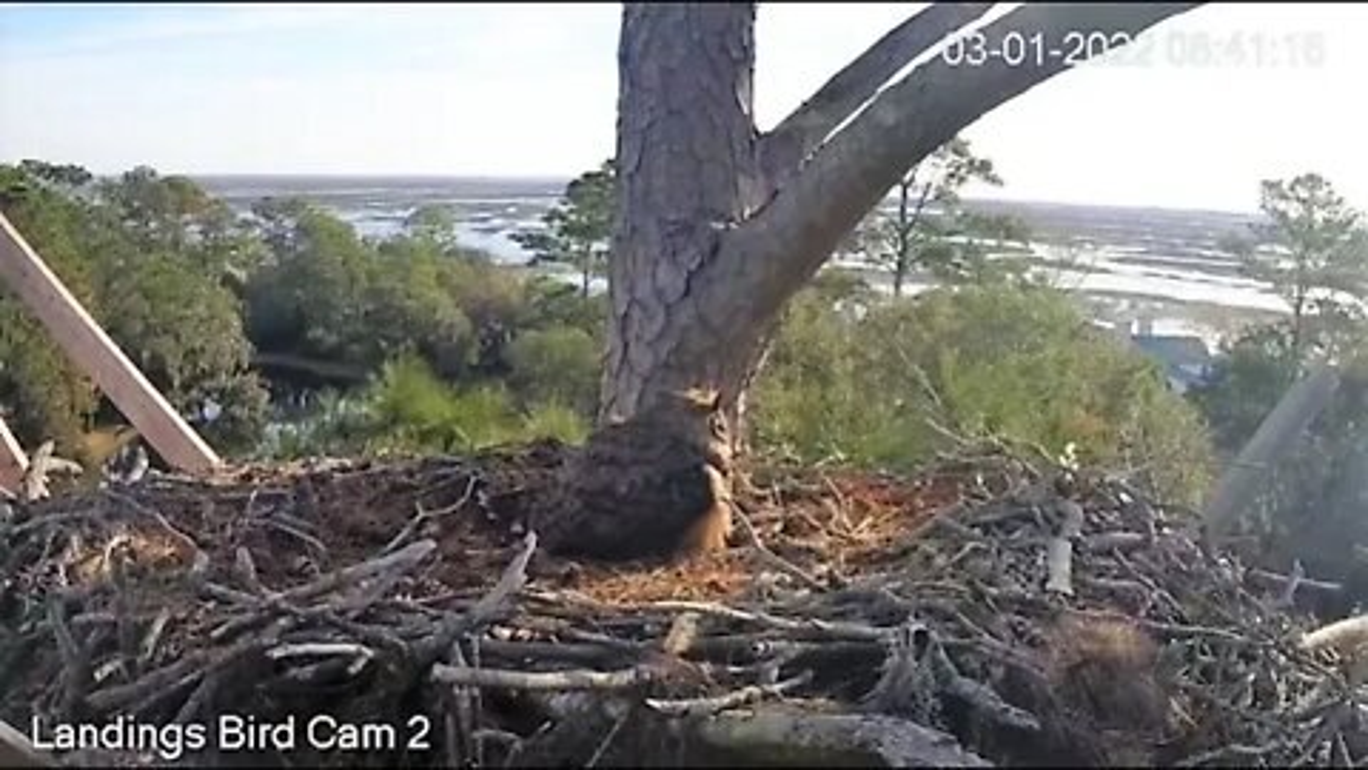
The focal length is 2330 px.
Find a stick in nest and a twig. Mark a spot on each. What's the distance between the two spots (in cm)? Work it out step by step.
Stick in nest: pixel (542, 677), depth ~ 444.0 cm
Twig: pixel (776, 623), depth ~ 469.0 cm
Offset across the image ~ 46.1 cm
Depth offset = 469.0 - 444.0 = 25.0 cm
Distance = sqrt(offset across the image**2 + depth offset**2) = sqrt(46.1**2 + 25.0**2) = 52.4 cm
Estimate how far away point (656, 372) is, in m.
5.393
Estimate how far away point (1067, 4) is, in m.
4.588
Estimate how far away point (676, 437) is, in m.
5.418
